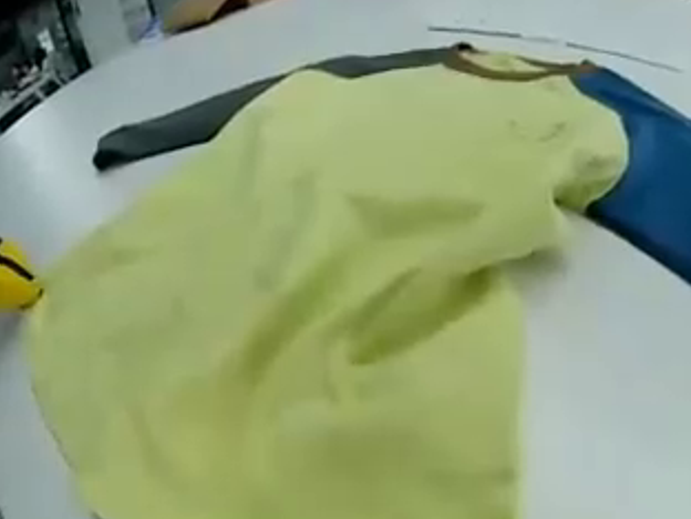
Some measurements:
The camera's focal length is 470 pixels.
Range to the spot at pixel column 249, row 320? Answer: It's 17 centimeters away.
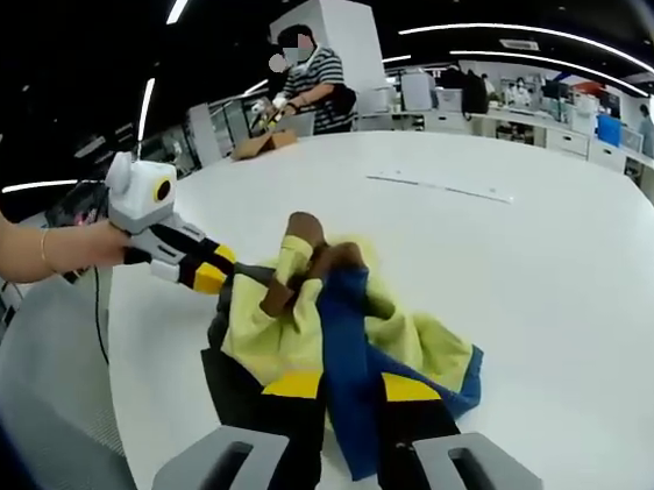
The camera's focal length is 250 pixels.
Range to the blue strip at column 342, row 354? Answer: It's 12 centimeters away.
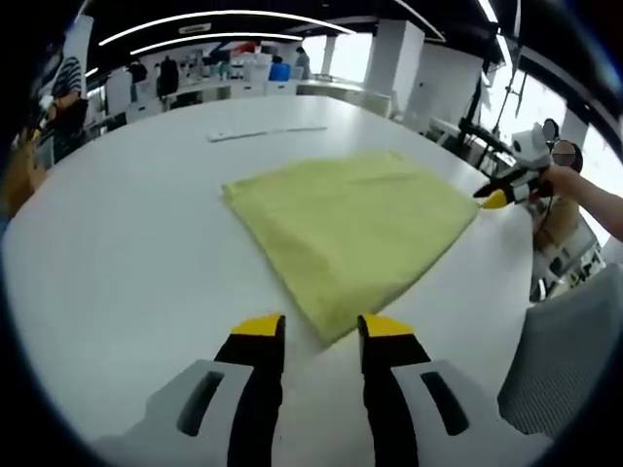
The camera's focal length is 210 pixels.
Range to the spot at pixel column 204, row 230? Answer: It's 19 centimeters away.
